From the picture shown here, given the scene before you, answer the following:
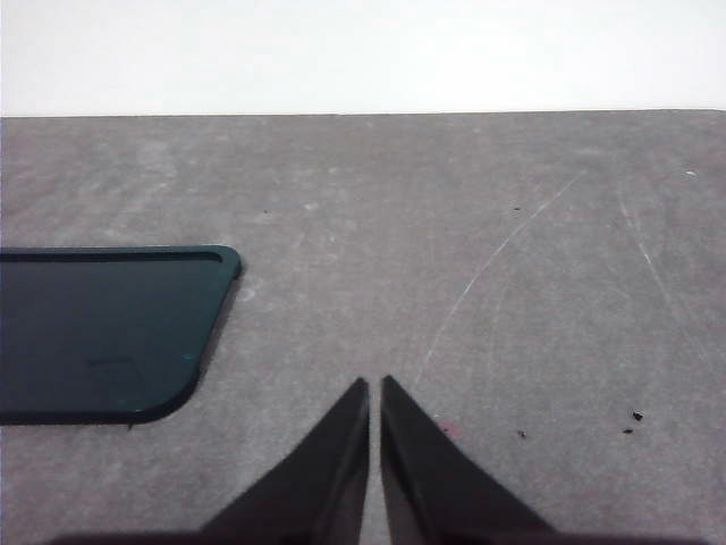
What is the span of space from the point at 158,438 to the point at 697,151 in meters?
0.588

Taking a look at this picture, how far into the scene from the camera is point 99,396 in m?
0.269

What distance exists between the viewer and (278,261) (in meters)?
0.384

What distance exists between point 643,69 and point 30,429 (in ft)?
2.341

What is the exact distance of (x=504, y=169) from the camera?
52.2cm

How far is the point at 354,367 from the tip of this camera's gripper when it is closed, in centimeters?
16.9

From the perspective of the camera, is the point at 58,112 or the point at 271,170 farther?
the point at 58,112

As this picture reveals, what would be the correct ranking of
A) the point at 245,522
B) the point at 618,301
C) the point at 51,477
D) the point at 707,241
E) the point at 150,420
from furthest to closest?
the point at 707,241
the point at 618,301
the point at 150,420
the point at 51,477
the point at 245,522

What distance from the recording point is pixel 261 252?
393mm

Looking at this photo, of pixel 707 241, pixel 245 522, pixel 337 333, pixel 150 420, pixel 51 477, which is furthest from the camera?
pixel 707 241

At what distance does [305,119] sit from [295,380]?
1.516ft

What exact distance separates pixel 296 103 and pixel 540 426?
53.2 centimetres

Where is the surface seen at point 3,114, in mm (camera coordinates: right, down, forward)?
(-484, -206, 671)

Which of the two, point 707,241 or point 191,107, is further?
point 191,107

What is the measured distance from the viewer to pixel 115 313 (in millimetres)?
328

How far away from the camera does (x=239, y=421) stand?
0.849ft

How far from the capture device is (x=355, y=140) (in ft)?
1.961

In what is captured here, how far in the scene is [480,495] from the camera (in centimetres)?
7.3

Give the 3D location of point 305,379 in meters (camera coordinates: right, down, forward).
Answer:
(-0.037, 0.060, 0.282)

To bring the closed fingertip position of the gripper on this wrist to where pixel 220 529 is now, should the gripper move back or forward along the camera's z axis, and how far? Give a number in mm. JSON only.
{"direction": "back", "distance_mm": 57}

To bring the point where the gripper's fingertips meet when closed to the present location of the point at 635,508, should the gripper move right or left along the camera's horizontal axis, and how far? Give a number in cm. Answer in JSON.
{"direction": "right", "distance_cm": 11.1}

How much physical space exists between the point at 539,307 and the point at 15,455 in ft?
0.984

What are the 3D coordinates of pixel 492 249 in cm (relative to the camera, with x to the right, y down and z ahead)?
(9.3, -1.7, 39.4)

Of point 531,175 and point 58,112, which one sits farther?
point 58,112

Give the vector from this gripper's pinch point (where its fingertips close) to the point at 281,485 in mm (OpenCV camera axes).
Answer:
(-15, 2, -46)

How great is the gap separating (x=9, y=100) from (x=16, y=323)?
0.490 metres

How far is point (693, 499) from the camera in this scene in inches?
8.70
